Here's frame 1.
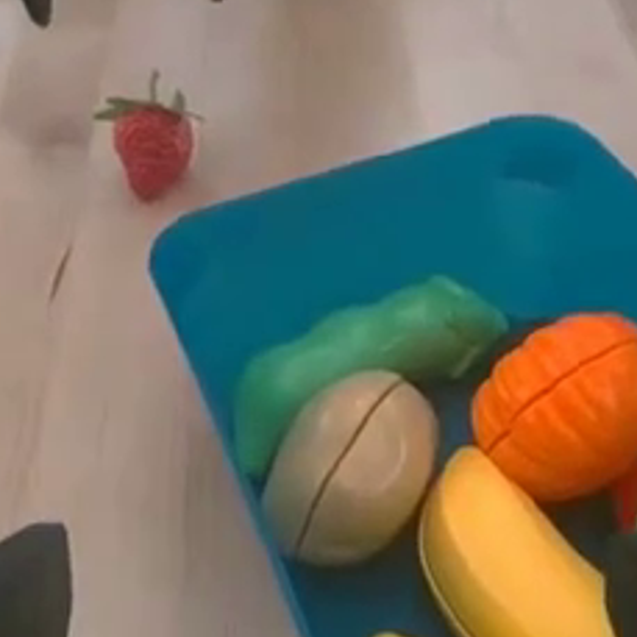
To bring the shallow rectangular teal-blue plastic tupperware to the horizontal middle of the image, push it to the left.
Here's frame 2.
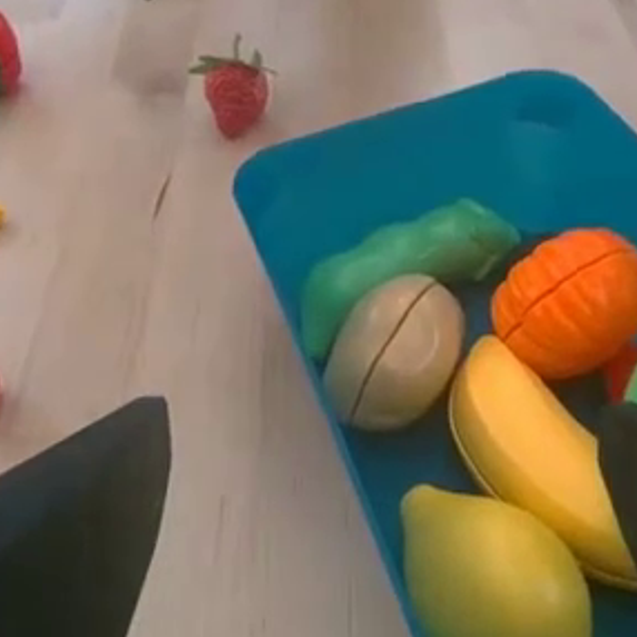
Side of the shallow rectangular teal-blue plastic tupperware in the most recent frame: right.
